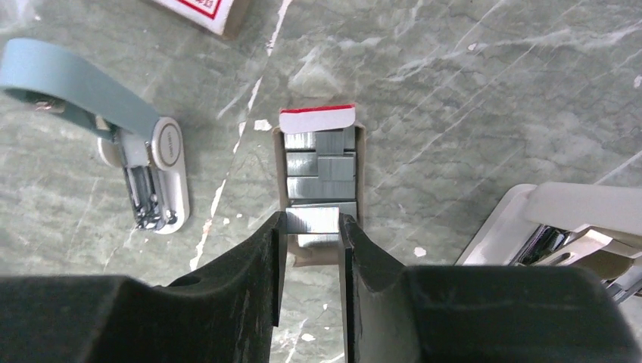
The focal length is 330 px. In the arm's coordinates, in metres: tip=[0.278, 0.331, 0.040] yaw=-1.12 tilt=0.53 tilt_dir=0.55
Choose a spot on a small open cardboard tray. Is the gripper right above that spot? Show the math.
Small open cardboard tray: at (359, 181)
Spot straight below the gripper: (318, 200)
Error right in the picture: about 0.021 m
Error up in the picture: about 0.009 m
Picture right, in the arm's axes = (cos(yaw), sin(yaw)) = (cos(-1.12), sin(-1.12)) = (0.436, -0.900)
Picture up, in the arm's axes = (-sin(yaw), cos(yaw)) = (0.900, 0.436)
Move = error right * picture right + error up * picture up = 0.021 * (0.436, -0.900) + 0.009 * (0.900, 0.436) = (0.017, -0.015) m
Goal = tip + move = (0.278, 0.331) + (0.017, -0.015) = (0.295, 0.316) m
Distance to move = sqrt(0.017^2 + (-0.015)^2) = 0.023 m
Lined up (within 0.02 m)? 0.023 >= 0.02, so no
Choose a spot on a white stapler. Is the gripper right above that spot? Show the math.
White stapler: at (568, 227)
Spot straight below the gripper: (318, 200)
Error right in the picture: about 0.099 m
Error up in the picture: about 0.008 m, ignoring height (the point only appears below the landing spot because of the viewpoint)
Picture right, in the arm's axes = (cos(yaw), sin(yaw)) = (cos(-1.12), sin(-1.12)) = (0.436, -0.900)
Picture up, in the arm's axes = (-sin(yaw), cos(yaw)) = (0.900, 0.436)
Move = error right * picture right + error up * picture up = 0.099 * (0.436, -0.900) + 0.008 * (0.900, 0.436) = (0.050, -0.086) m
Goal = tip + move = (0.278, 0.331) + (0.050, -0.086) = (0.328, 0.245) m
Distance to move = sqrt(0.050^2 + (-0.086)^2) = 0.099 m
Lined up (within 0.02 m)? 0.099 >= 0.02, so no
